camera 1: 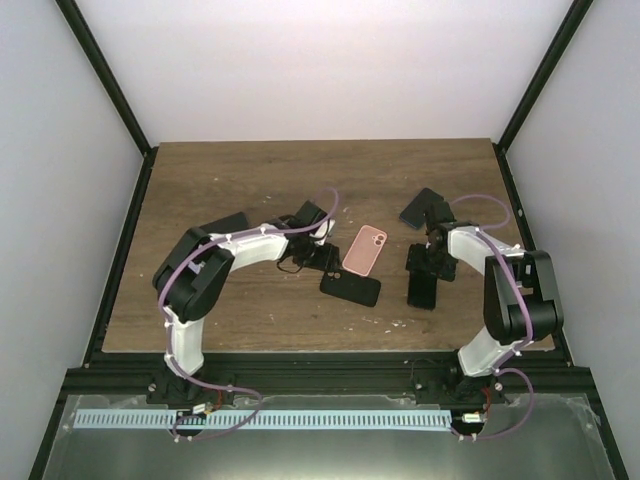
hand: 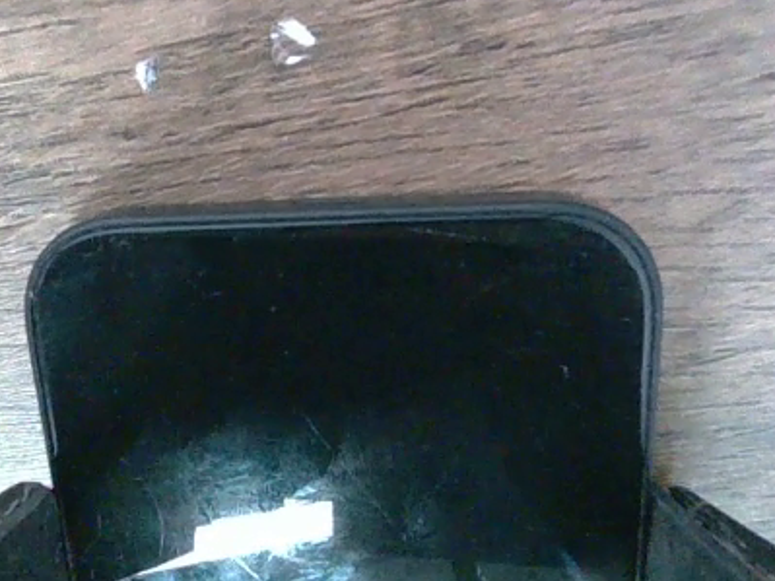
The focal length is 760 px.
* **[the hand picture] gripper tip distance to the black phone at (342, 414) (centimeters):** 1.8
